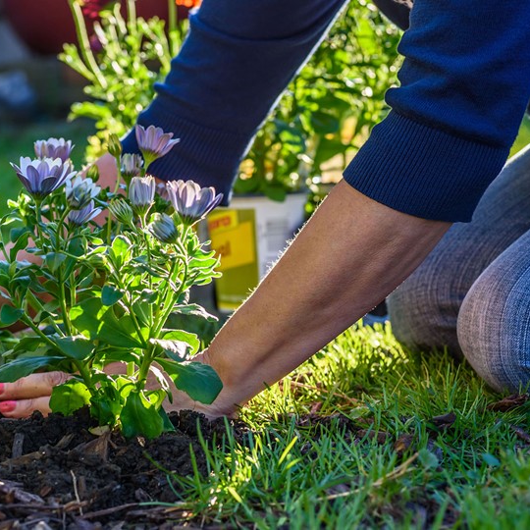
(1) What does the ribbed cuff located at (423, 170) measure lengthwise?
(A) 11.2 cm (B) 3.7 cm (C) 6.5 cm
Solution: A
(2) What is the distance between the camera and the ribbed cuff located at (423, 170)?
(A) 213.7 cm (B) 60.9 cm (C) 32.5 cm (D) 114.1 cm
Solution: D
